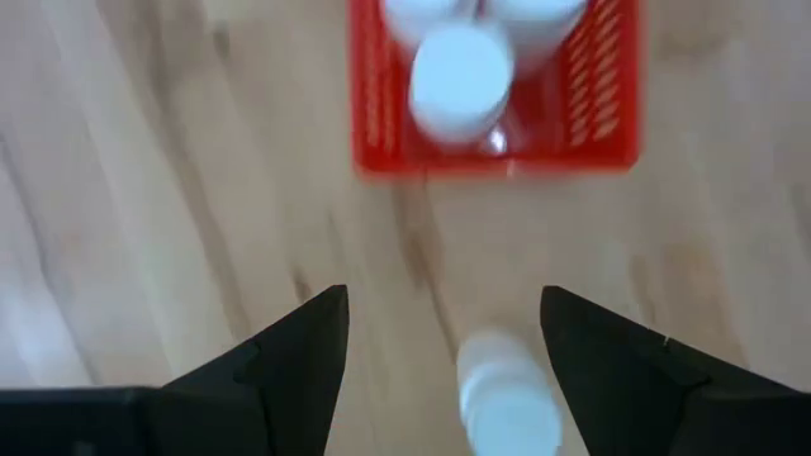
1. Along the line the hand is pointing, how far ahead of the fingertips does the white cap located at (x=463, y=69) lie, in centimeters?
Approx. 6.2 cm.
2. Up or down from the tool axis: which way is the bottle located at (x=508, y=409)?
For pointing at the bottle located at (x=508, y=409), the required vertical shift in the gripper's own frame is down.
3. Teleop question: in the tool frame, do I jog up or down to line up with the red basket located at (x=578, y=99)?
The gripper should go up.
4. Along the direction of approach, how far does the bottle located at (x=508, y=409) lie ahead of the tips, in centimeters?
2.6 cm along the approach axis.
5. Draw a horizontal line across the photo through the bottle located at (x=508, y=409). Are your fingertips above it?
Yes.
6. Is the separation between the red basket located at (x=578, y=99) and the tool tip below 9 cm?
No
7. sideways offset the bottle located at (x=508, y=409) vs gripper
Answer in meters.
0.028 m to the right, approximately.
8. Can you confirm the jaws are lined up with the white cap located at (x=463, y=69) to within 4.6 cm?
No
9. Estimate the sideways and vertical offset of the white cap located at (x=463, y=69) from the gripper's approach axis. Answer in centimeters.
It's 0.9 cm to the right and 6.0 cm up.
